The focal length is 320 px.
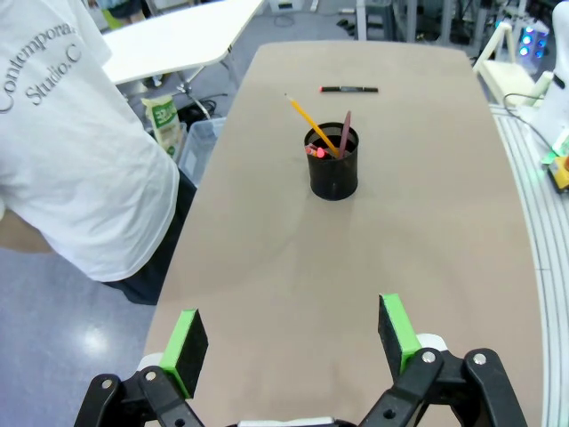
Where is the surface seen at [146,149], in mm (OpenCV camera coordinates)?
(-299, -153, 632)

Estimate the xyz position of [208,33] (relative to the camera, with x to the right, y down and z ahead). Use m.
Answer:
(-0.275, -0.661, 0.985)

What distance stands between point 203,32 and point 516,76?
1.211 metres

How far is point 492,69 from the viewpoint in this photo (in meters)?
0.994

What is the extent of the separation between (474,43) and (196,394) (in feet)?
9.078

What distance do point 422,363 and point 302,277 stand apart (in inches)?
15.01

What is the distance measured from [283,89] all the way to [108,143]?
41.3cm

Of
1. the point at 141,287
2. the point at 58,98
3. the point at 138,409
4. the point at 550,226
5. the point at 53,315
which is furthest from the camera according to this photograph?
the point at 53,315

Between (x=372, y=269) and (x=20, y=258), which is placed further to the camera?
(x=20, y=258)

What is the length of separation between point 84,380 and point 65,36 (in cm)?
164.3

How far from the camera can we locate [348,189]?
0.519m

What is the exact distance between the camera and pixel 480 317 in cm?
39.1

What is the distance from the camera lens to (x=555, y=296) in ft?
1.596

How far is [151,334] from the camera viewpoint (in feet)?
1.490

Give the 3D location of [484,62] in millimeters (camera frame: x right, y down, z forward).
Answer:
(807, -645, 1032)

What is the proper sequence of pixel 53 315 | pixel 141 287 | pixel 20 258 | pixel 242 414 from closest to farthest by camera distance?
pixel 242 414 → pixel 141 287 → pixel 53 315 → pixel 20 258

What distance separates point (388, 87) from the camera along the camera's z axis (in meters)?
0.671

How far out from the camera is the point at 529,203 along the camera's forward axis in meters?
0.607

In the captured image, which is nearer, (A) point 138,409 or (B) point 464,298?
(A) point 138,409

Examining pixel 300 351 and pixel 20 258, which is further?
pixel 20 258

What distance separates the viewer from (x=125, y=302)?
5.024 feet

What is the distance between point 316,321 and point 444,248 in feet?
0.733

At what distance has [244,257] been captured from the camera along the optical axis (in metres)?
0.504
